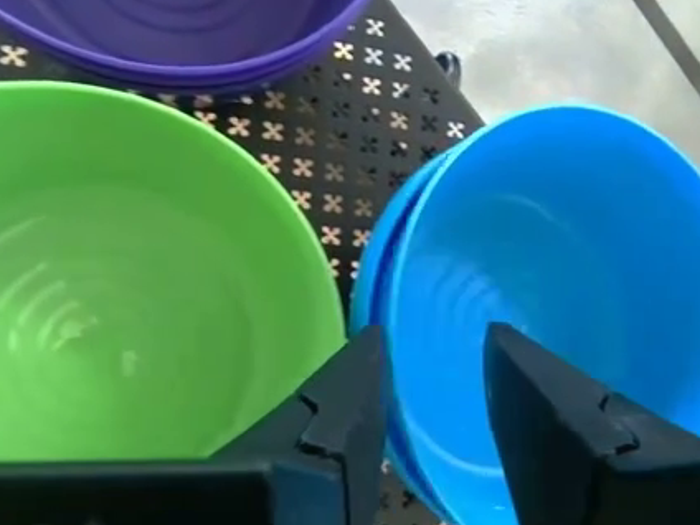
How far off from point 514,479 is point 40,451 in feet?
0.452

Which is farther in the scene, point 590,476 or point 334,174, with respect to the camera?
point 334,174

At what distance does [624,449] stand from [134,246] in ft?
0.484

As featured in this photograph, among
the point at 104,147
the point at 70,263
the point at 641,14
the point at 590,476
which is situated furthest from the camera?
the point at 641,14

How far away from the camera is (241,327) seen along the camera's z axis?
17.2cm

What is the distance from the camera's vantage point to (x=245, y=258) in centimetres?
16.1

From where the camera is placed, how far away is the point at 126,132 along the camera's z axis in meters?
0.134

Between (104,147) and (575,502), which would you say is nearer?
(575,502)

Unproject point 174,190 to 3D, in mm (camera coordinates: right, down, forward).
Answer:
(-49, -20, 153)

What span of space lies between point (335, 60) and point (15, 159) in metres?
0.135

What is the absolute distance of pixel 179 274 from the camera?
17.0 centimetres

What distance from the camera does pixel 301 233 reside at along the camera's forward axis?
13.8 cm

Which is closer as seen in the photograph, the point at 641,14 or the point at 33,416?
the point at 33,416

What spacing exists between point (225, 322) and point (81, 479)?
0.454ft

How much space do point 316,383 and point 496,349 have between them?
35 mm

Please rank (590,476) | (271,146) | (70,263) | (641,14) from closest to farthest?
(590,476), (70,263), (271,146), (641,14)

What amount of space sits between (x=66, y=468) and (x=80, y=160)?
124mm

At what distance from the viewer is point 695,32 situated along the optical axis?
1.436 m

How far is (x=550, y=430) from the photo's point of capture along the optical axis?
7.0 centimetres

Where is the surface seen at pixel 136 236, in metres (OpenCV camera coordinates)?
(-0.064, -0.008, 0.166)

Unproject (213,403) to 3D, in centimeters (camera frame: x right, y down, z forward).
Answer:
(-4.2, 4.4, 17.1)

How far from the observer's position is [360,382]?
0.254 feet

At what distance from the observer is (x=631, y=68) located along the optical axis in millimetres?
1370
